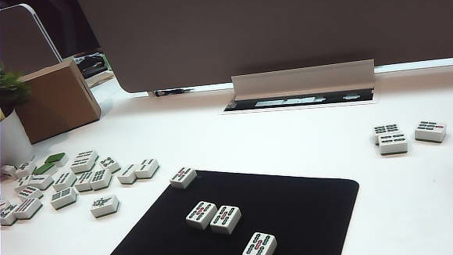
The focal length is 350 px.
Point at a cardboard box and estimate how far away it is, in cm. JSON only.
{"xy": [61, 105], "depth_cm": 105.5}
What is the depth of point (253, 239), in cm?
50.9
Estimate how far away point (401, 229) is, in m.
0.486
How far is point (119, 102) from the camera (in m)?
1.198
